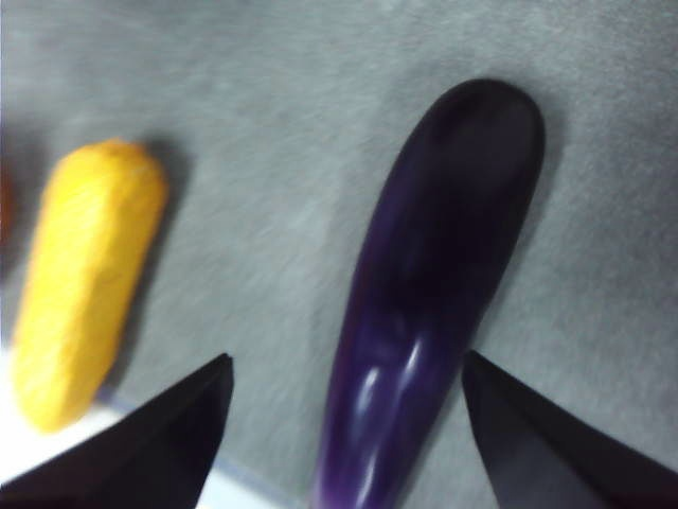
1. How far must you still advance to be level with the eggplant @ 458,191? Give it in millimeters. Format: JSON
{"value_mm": 53}
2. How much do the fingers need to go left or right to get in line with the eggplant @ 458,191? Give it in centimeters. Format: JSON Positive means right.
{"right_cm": 3.6}
